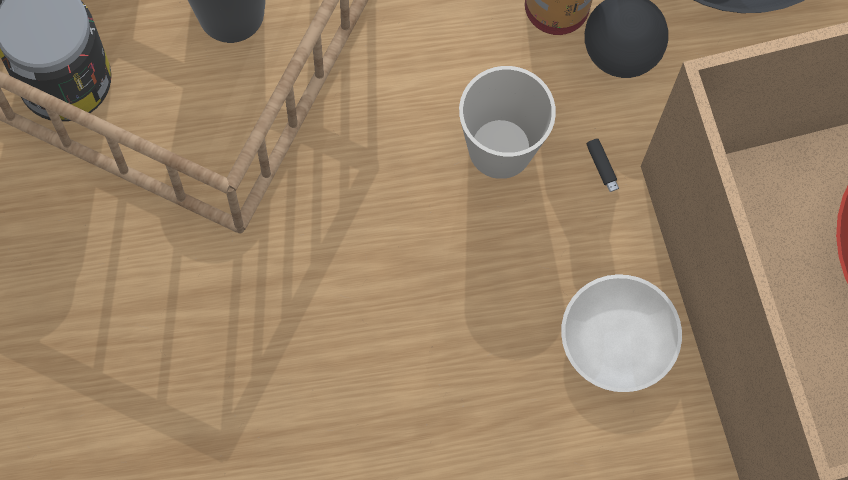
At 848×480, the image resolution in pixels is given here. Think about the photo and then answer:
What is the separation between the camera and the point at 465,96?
4.648 ft

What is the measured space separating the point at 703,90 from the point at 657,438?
29.7cm

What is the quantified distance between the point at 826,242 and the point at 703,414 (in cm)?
17.2

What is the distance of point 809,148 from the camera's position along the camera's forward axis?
1.50 metres

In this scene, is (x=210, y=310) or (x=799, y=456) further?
(x=210, y=310)

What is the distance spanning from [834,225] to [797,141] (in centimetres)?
7.5

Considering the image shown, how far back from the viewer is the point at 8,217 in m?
1.47

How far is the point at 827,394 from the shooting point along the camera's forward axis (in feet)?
4.73

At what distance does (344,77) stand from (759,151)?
33.8cm

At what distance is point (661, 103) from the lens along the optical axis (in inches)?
59.44

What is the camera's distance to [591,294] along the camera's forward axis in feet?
4.76

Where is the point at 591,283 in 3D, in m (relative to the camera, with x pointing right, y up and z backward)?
(0.129, -0.034, -1.447)

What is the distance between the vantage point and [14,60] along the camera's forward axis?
1.39m

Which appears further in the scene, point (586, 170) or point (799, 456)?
point (586, 170)

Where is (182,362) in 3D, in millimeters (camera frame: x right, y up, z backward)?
(-186, -94, -1440)

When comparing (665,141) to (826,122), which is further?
(826,122)

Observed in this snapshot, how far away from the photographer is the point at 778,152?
1497mm
